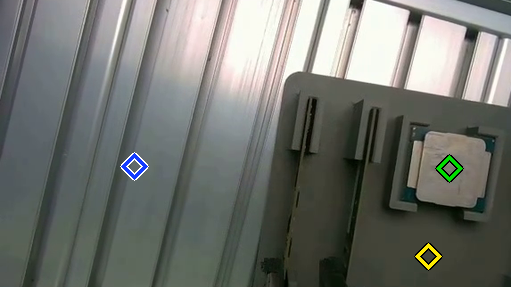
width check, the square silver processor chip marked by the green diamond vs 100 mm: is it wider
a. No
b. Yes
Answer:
a
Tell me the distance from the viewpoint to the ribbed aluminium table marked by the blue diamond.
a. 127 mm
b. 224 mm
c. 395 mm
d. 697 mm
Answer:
b
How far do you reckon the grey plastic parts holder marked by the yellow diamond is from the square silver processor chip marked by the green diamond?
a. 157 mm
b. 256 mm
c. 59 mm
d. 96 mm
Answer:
c
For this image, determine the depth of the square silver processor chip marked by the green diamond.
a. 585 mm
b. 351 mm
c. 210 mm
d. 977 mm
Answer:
c
